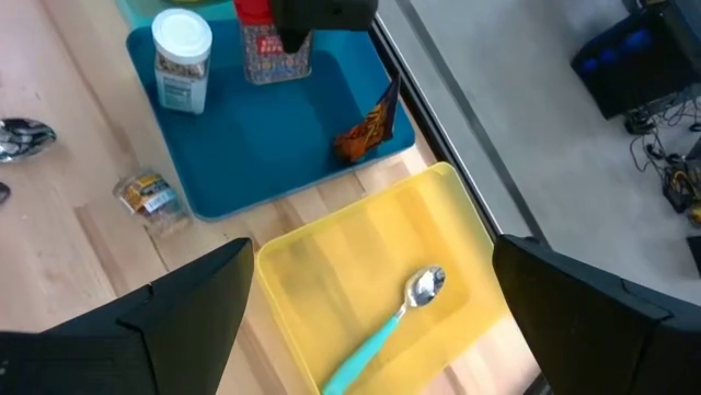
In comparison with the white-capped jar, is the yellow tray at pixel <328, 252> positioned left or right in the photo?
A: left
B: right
B: right
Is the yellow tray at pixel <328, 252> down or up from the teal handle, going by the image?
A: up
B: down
A: up
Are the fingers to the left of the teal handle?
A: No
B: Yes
B: Yes
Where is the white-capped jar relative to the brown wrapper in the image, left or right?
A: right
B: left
B: left
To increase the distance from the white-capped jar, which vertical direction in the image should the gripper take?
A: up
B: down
B: down
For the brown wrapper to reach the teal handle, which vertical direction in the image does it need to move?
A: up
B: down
B: down
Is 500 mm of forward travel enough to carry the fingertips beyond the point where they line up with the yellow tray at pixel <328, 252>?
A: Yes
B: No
A: Yes
